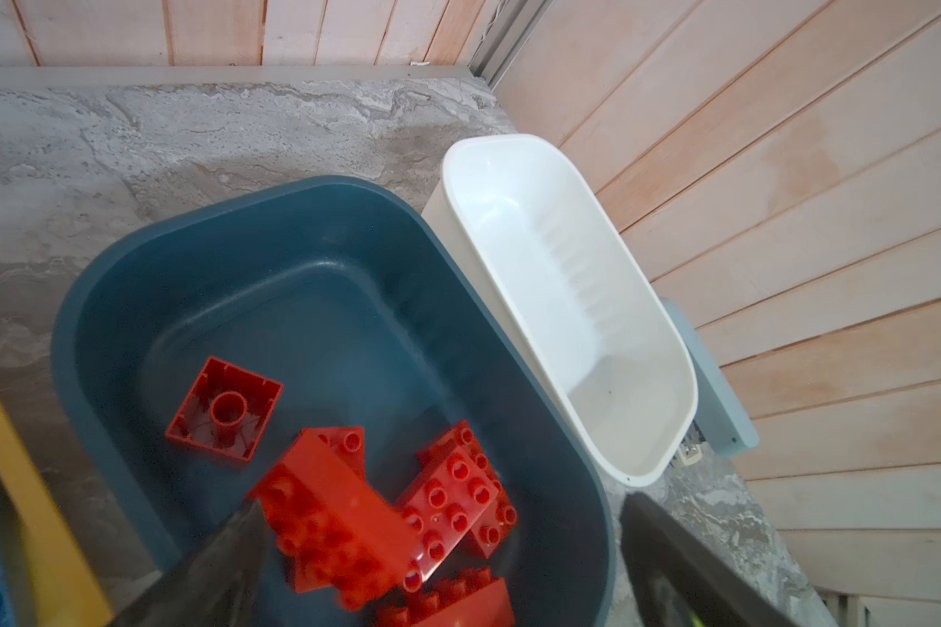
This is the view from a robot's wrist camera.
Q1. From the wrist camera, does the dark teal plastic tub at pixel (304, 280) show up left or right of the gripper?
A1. Left

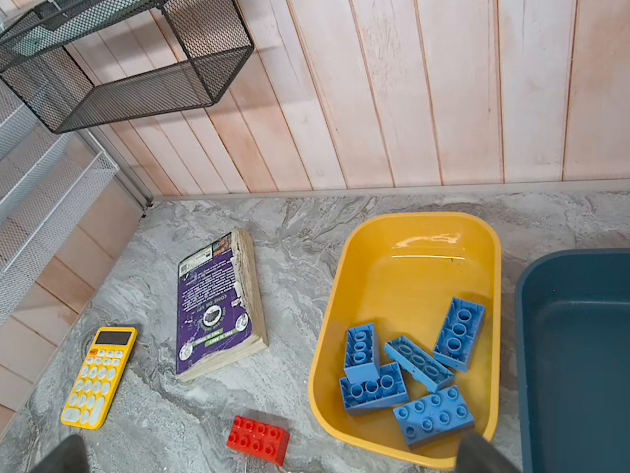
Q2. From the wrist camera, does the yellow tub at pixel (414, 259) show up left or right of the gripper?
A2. Right

